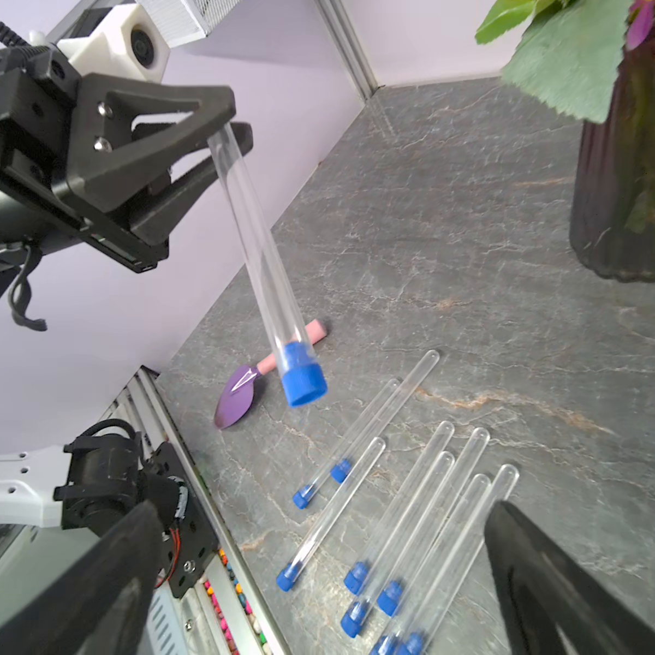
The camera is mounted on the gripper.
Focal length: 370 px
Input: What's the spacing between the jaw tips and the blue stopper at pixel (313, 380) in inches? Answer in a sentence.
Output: The fingertips are 1.5 inches from the blue stopper at pixel (313, 380).
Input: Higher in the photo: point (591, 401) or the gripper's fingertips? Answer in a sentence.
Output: In the photo, point (591, 401) appears higher than the gripper's fingertips.
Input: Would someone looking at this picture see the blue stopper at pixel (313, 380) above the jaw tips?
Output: Yes.
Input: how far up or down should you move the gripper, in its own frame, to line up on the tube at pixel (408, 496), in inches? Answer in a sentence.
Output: For the arm to point straight at the tube at pixel (408, 496), its up/down shift in the end effector's frame is 7.7 inches down.
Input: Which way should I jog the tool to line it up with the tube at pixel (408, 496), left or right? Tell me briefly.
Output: Right, as far as I can tell.
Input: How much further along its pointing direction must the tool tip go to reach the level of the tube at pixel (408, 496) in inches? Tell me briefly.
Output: Close to 6.6 inches.
